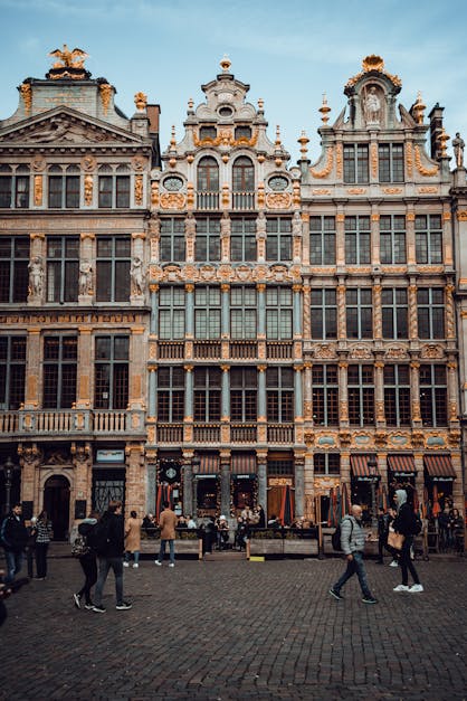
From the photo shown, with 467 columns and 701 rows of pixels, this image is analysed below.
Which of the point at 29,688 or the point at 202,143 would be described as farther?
the point at 202,143

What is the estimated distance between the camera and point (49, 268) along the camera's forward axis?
3825cm

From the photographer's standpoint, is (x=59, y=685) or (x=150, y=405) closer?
(x=59, y=685)

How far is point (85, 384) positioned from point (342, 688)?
29.0 metres

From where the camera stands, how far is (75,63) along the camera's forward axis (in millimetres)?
40344

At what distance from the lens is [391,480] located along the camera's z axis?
36625mm

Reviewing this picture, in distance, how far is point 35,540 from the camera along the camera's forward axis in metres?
21.2

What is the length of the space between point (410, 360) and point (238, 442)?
836 cm

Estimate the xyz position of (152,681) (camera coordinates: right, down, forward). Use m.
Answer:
(-0.89, 3.63, 9.35)

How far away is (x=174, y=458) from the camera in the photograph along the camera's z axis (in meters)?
36.9

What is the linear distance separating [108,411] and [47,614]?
74.0ft

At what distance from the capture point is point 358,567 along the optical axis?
15266mm

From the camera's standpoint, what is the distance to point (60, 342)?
123ft

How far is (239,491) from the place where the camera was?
1452 inches

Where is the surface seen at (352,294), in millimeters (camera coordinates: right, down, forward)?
(5343, -2509, 38250)

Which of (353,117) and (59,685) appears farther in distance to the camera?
(353,117)

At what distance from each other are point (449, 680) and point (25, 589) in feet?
37.3

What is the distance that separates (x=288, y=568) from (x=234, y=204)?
65.4 ft

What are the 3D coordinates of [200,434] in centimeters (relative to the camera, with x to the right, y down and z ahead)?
(-143, 364, 3703)

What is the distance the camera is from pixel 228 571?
22469 mm

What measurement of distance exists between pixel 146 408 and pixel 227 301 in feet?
19.4
